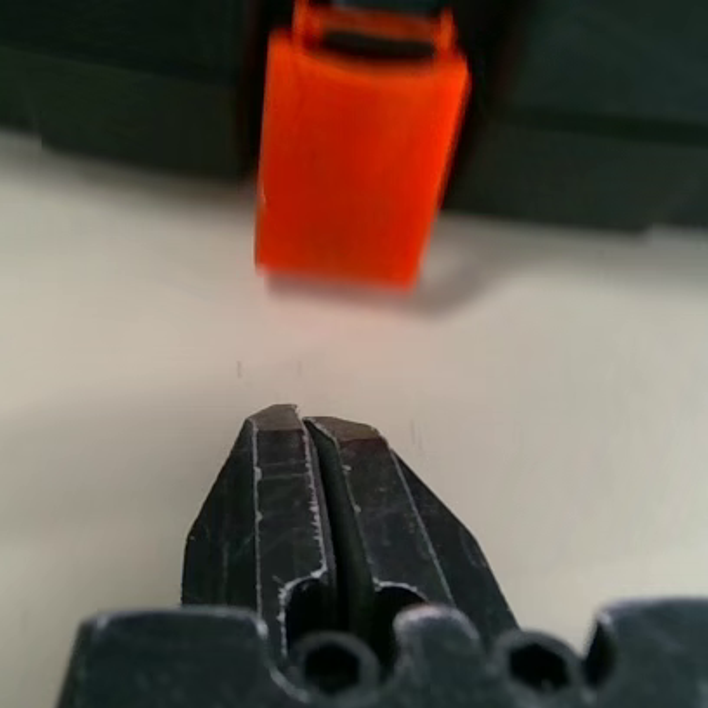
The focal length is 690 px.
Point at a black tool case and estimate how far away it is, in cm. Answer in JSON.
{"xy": [623, 113], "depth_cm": 10.2}
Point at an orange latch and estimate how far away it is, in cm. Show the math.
Pixel: (365, 94)
Edges: (263, 136), (451, 152)
Span in the image = √((451 − 263)² + (152 − 136)²) = 189 px
True span ≈ 2.8 cm
Distance from the camera = focal length × true span / span in the image = 690 × 2.8 / 189 = 10.2 cm
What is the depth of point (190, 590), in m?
0.067
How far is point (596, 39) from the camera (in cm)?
9.3
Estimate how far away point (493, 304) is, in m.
0.122
